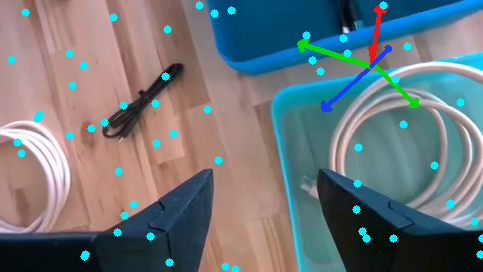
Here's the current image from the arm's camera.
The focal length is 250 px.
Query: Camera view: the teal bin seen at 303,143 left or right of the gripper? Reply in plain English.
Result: Right!
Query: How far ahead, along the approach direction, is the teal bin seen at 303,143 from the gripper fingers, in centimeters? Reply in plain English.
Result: 14.7 cm or so.
